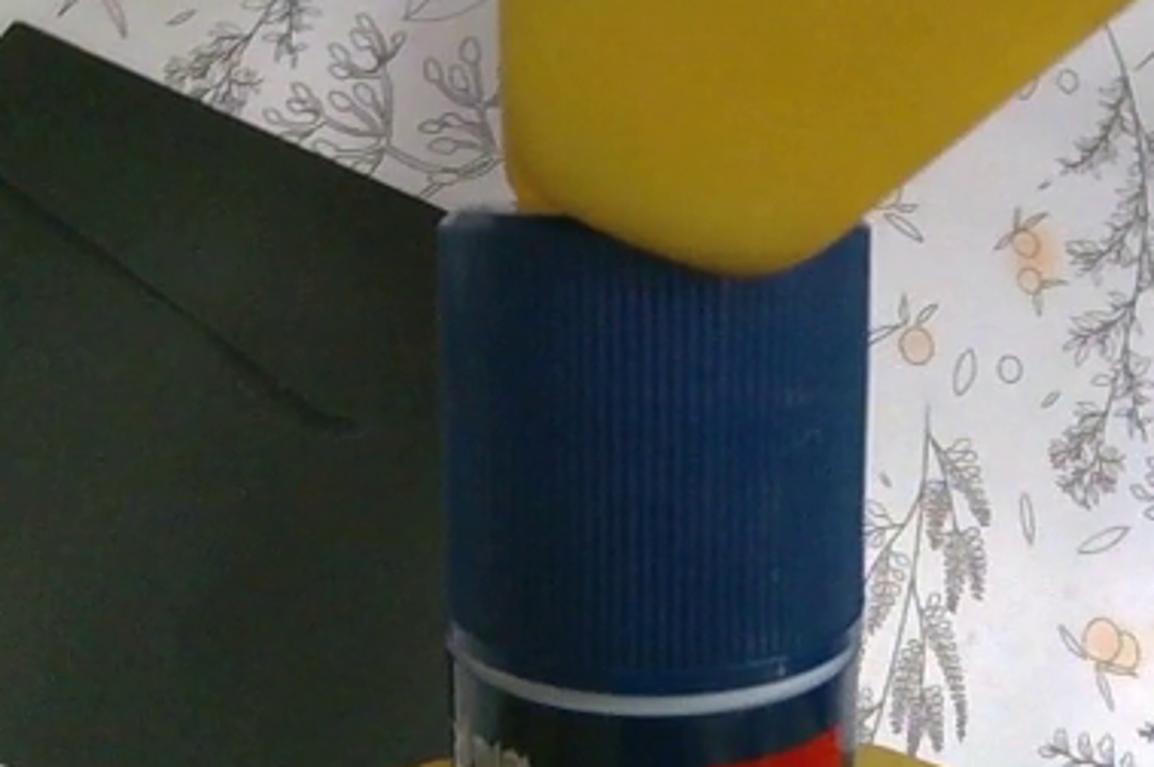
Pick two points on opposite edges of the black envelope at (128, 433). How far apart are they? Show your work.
Actual span ≈ 12.3 cm
Edges: (3, 760), (246, 129)
Span in the image = √((246 - 3)² + (760 - 129)²) = 676 px
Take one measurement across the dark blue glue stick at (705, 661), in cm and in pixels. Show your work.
Actual span ≈ 2.3 cm
Edges: (452, 661), (854, 661)
Span in the image = 854 - 452 = 402 px
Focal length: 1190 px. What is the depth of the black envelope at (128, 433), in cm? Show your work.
Distance = focal length · actual span / span in the image = 1190 · 12.3 / 676 = 21.7 cm
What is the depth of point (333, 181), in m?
0.237
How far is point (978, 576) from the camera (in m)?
0.247
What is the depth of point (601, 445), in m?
0.060
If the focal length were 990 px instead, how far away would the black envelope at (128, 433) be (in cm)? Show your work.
Distance = focal length · actual span / span in the image = 990 · 12.3 / 676 = 18.0 cm
